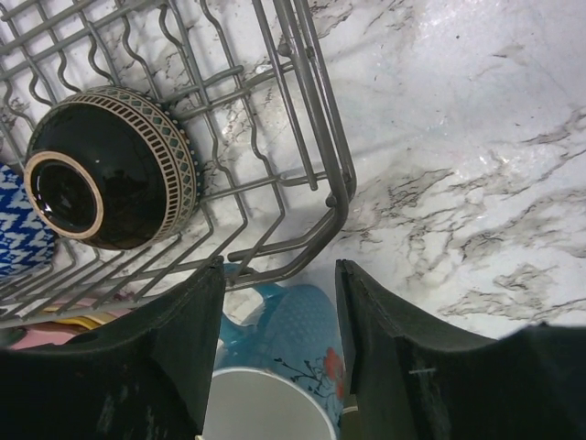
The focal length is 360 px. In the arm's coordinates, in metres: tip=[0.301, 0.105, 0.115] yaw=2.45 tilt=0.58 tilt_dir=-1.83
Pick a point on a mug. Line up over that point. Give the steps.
Mug: at (287, 341)
Where the gripper would land: (328, 202)
Offset right in the picture: about -0.006 m
Offset up in the picture: about -0.056 m
Picture right, in the arm's axes = (cos(yaw), sin(yaw)) = (cos(2.45), sin(2.45)) = (-0.770, 0.638)
Picture up, in the arm's axes = (-sin(yaw), cos(yaw)) = (-0.638, -0.770)
Move = offset right * picture right + offset up * picture up = -0.006 * (-0.770, 0.638) + (-0.056) * (-0.638, -0.770) = (0.040, 0.039) m
Goal = tip + move = (0.301, 0.105) + (0.040, 0.039) = (0.341, 0.144) m
Distance to move = sqrt(0.040^2 + 0.039^2) = 0.056 m
Lined up before moving (within 0.02 m)? 0.056 >= 0.02, so no
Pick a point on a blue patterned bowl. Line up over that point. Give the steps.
Blue patterned bowl: at (27, 242)
Where the gripper would land: (328, 202)
Offset right in the picture: about -0.237 m
Offset up in the picture: about -0.038 m
Picture right, in the arm's axes = (cos(yaw), sin(yaw)) = (cos(2.45), sin(2.45)) = (-0.770, 0.638)
Picture up, in the arm's axes = (-sin(yaw), cos(yaw)) = (-0.638, -0.770)
Move = offset right * picture right + offset up * picture up = -0.237 * (-0.770, 0.638) + (-0.038) * (-0.638, -0.770) = (0.207, -0.122) m
Goal = tip + move = (0.301, 0.105) + (0.207, -0.122) = (0.508, -0.017) m
Distance to move = sqrt(0.207^2 + (-0.122)^2) = 0.240 m
Lined up before moving (within 0.02 m)? 0.240 >= 0.02, so no
